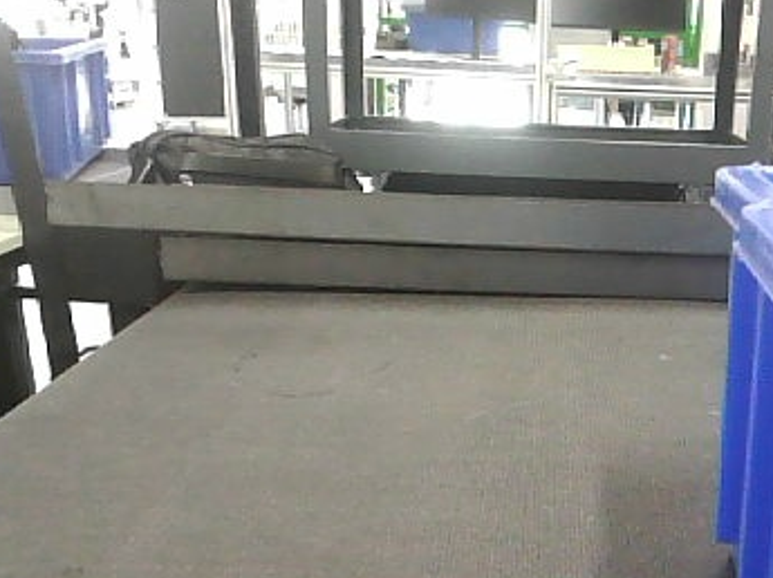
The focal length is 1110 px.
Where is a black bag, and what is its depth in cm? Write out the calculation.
Pixel: (166, 155)
Opposite edges: (128, 155), (341, 162)
Apparent size = √((341 − 128)² + (162 − 155)²) = 213 px
Real size ≈ 24.4 cm
Depth = focal length × real size / apparent size = 1110 × 24.4 / 213 = 127.2 cm
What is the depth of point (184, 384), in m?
0.737
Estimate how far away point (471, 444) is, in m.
0.643
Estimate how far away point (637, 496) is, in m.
0.577
